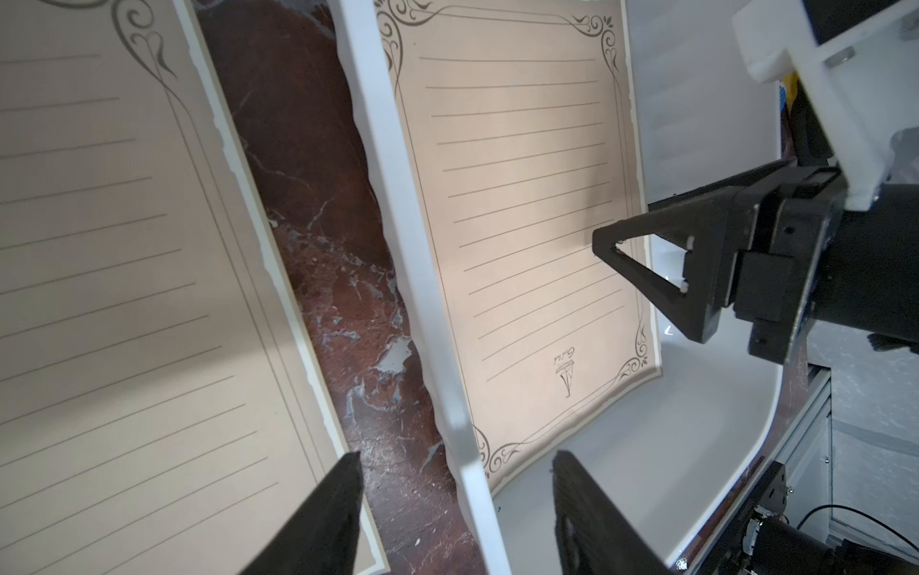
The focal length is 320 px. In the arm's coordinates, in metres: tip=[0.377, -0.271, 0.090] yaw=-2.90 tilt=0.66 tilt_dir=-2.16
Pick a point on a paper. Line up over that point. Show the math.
Paper: pixel (170, 434)
Where the gripper would land: (450, 460)
Error right in the image ≈ -0.082 m
Error up in the image ≈ -0.002 m
Image right, in the arm's axes = (cos(yaw), sin(yaw)) = (cos(-2.90), sin(-2.90)) = (-0.971, -0.239)
Image up, in the arm's axes = (-sin(yaw), cos(yaw)) = (0.239, -0.971)
Move = error right × image right + error up × image up = -0.082 × (-0.971, -0.239) + (-0.002) × (0.239, -0.971) = (0.079, 0.022) m
New position = tip + move = (0.377, -0.271) + (0.079, 0.022) = (0.456, -0.249) m
Distance to move = √(0.079² + 0.022²) = 0.082 m
Already lined up (within 0.02 m)? 0.082 ≥ 0.02, so no
